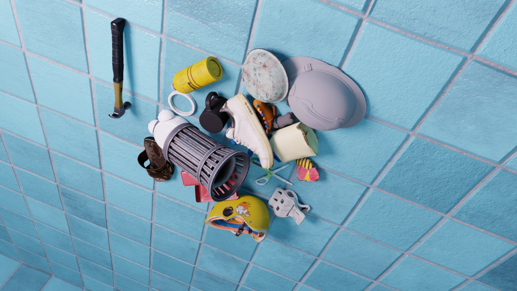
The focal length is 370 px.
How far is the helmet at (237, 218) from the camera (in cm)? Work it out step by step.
Edges: (209, 213), (268, 233)
Physical size: about 23.1 cm
Size in the image = sqrt((268 - 209)^2 + (233 - 213)^2) = 62 px
Distance from the camera = focal length * physical size / size in the image = 370 * 23.1 / 62 = 137.9 cm
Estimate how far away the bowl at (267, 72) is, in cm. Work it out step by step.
Edges: (264, 49), (264, 102)
Physical size: about 14.2 cm
Size in the image = 102 - 49 = 53 px
Distance from the camera = focal length * physical size / size in the image = 370 * 14.2 / 53 = 99.1 cm
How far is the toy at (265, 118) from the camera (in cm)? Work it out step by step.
Edges: (254, 99), (269, 133)
Physical size: about 10.6 cm
Size in the image = sqrt((269 - 254)^2 + (133 - 99)^2) = 37 px
Distance from the camera = focal length * physical size / size in the image = 370 * 10.6 / 37 = 106.0 cm
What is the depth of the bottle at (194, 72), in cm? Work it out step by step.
Edges: (173, 86), (220, 65)
Physical size: about 15.2 cm
Size in the image = sqrt((220 - 173)^2 + (86 - 65)^2) = 51 px
Distance from the camera = focal length * physical size / size in the image = 370 * 15.2 / 51 = 110.3 cm
